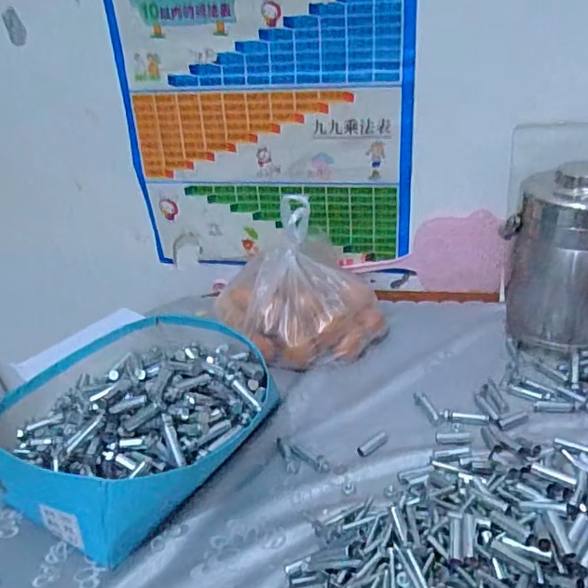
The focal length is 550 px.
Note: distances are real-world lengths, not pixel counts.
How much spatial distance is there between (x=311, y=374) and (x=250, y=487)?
20.0cm

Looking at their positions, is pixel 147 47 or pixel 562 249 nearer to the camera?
pixel 562 249

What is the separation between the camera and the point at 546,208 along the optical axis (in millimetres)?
669

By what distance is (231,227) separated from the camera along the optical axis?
0.970 meters

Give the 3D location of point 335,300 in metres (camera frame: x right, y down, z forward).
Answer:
(0.058, 0.009, 0.756)

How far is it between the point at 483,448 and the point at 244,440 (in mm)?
265

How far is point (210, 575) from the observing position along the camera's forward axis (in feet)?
1.605

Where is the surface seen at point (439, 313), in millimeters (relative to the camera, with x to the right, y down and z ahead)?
(225, 31, 841)

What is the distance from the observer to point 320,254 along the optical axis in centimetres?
86.5

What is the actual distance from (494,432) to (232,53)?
2.124 ft

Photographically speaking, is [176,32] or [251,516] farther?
[176,32]

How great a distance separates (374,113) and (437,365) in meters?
0.383

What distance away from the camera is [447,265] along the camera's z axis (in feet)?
2.928

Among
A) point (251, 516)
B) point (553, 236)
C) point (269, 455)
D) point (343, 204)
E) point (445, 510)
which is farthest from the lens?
point (343, 204)

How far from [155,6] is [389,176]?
424 mm

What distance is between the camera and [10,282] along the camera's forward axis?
4.194 ft

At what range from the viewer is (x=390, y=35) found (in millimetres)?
773

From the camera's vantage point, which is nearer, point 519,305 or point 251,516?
point 251,516

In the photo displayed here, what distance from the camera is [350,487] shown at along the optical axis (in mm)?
557

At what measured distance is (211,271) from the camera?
3.374 ft

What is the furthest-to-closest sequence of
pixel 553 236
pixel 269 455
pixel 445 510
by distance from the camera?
pixel 553 236 > pixel 269 455 > pixel 445 510

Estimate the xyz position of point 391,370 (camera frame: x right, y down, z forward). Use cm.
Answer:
(13.1, 10.2, 72.5)

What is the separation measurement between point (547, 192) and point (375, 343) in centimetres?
30.0
